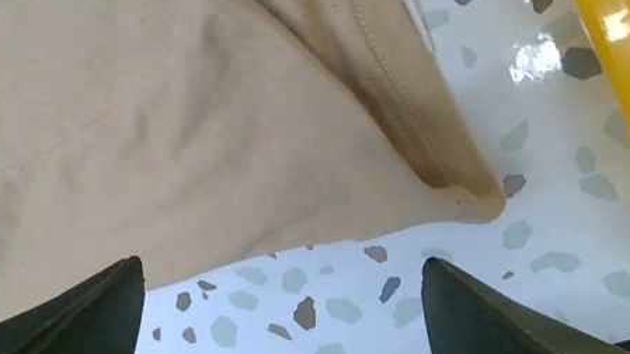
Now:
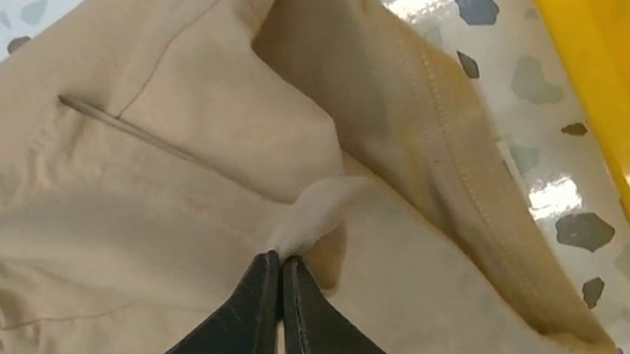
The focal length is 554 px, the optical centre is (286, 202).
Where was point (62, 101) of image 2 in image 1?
out of view
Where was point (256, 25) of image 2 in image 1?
out of view
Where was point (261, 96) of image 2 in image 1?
out of view
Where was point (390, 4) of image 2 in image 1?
out of view
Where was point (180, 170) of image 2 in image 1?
out of view
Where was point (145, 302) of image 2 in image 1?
out of view
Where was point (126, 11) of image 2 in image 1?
out of view
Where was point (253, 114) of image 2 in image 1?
out of view
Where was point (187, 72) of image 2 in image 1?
out of view
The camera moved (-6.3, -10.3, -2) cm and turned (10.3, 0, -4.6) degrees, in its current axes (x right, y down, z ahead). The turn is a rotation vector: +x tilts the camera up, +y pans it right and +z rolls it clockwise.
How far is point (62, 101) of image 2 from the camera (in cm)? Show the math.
Same point in image 1: out of view, so can't triangulate
Estimated depth ≈ 26.0 cm
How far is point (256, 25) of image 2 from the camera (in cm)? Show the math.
Same point in image 1: out of view, so can't triangulate
Estimated depth ≈ 21.7 cm
